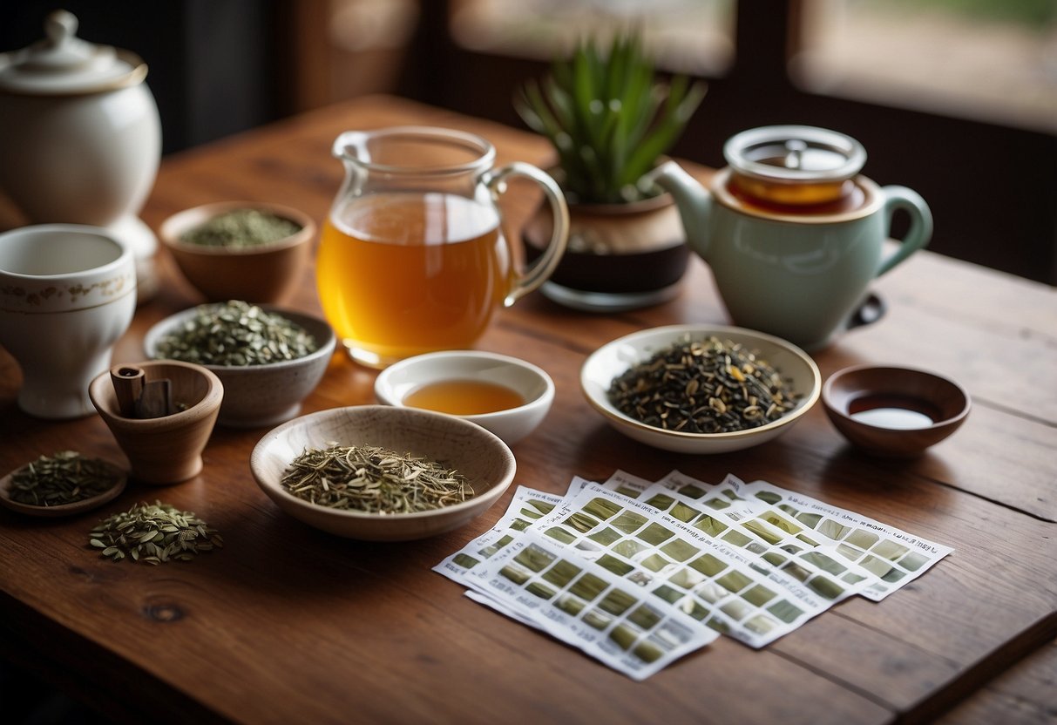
(1) Quick one: depth of the wooden bowl of dried herbs at <382, 471>?
A) 0.64 m
B) 1.01 m
Solution: B) 1.01 m
(2) Depth of the glass pitcher from the viewer?
A) 2.22 m
B) 1.16 m
Solution: B) 1.16 m
(3) At what distance from the camera does the mint green teapot at <795, 229> appear?
A) 0.46 m
B) 0.75 m
C) 1.20 m
D) 0.29 m
Solution: C) 1.20 m
(4) Is the surface at <349, 492> nearer the camera than the surface at <467, 254>, or is it the reverse?
A) the surface at <467, 254>
B) the surface at <349, 492>
Solution: B) the surface at <349, 492>
(5) Can you tell me which is farther away, the surface at <231, 343> or the surface at <598, 287>?
A) the surface at <598, 287>
B) the surface at <231, 343>
Solution: A) the surface at <598, 287>
(6) Say the depth of the dark brown wooden bowl at <894, 405>.
A) 1.15 m
B) 0.53 m
C) 0.24 m
Solution: A) 1.15 m
(7) What is the distance between the camera and the teapot lid at <794, 154>?
A) 0.57 m
B) 0.84 m
C) 1.82 m
D) 1.23 m
Solution: D) 1.23 m
